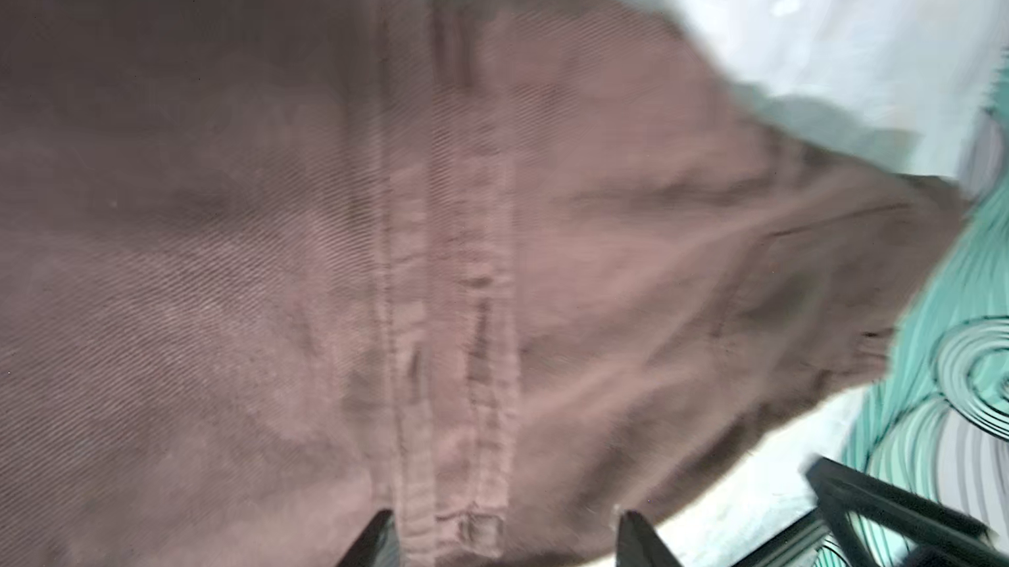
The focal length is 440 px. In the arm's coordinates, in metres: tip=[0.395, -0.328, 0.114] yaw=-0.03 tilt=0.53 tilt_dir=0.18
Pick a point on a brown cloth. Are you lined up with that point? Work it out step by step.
Brown cloth: at (325, 249)
Spot straight below the gripper: (393, 362)
Error right in the image ≈ -0.016 m
Error up in the image ≈ 0.040 m
Image right, in the arm's axes = (cos(yaw), sin(yaw)) = (cos(-0.03), sin(-0.03)) = (1.000, -0.030)
Image up, in the arm's axes = (-sin(yaw), cos(yaw)) = (0.030, 1.000)
Move = error right × image right + error up × image up = -0.016 × (1.000, -0.030) + 0.040 × (0.030, 1.000) = (-0.015, 0.040) m
New position = tip + move = (0.395, -0.328) + (-0.015, 0.040) = (0.380, -0.288) m
Length of the move = √((-0.015)² + 0.040²) = 0.043 m
Lined up (within 0.02 m)? 0.043 ≥ 0.02, so no
